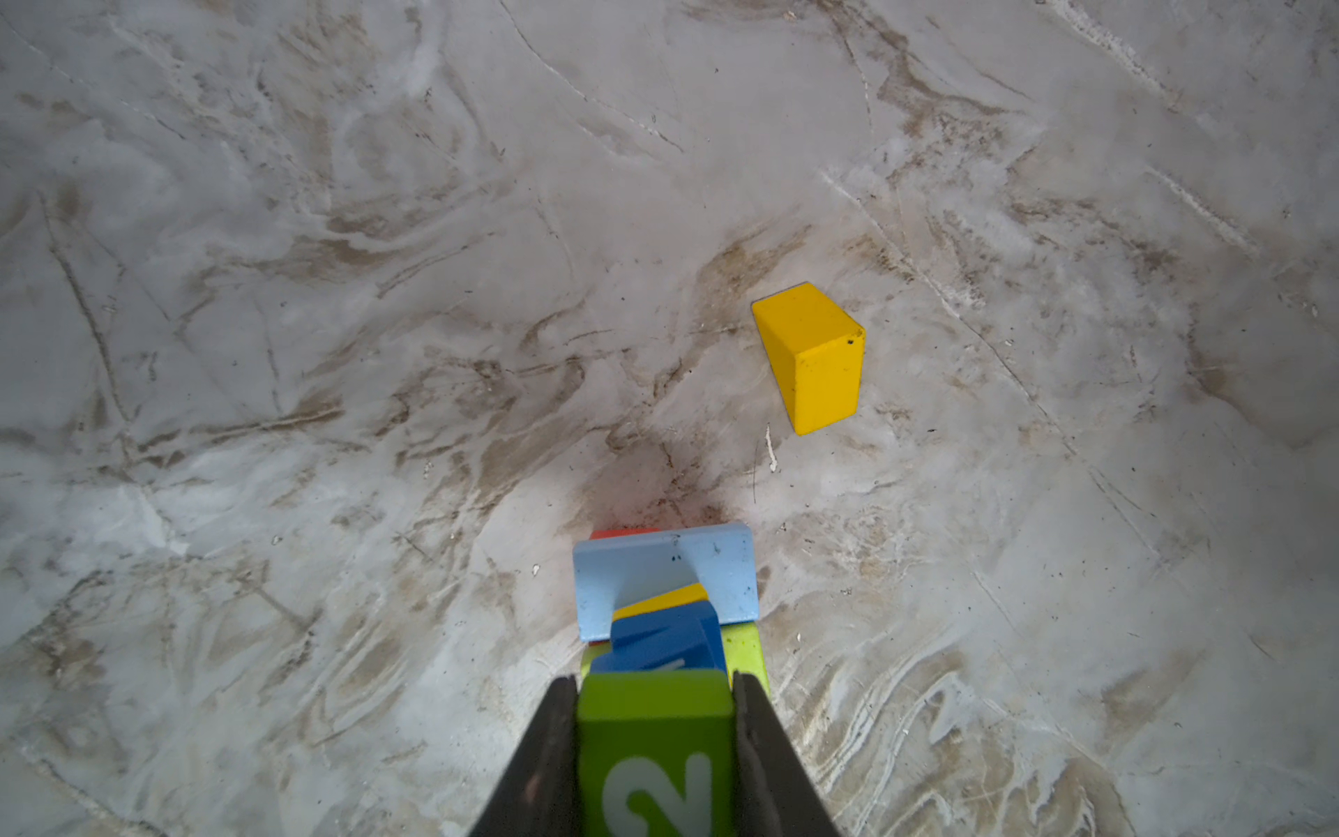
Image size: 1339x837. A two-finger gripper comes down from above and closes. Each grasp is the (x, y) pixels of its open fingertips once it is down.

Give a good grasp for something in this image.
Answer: [[750, 391], [863, 321]]

